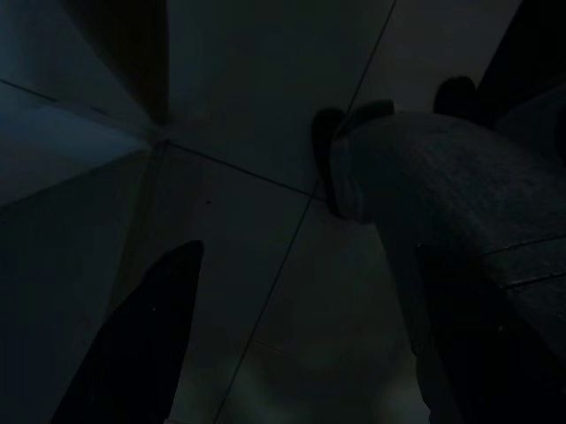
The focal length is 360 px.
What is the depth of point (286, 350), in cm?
68.7
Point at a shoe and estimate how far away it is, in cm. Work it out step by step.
Position in the image: (327, 121)
Edge pixels: (327, 206), (328, 108)
Apparent size = √((328 − 327)² + (206 − 108)²) = 98 px
Real size ≈ 16.0 cm
Depth = focal length × real size / apparent size = 360 × 16.0 / 98 = 58.8 cm
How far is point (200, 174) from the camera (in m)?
0.586
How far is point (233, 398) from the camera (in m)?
0.717
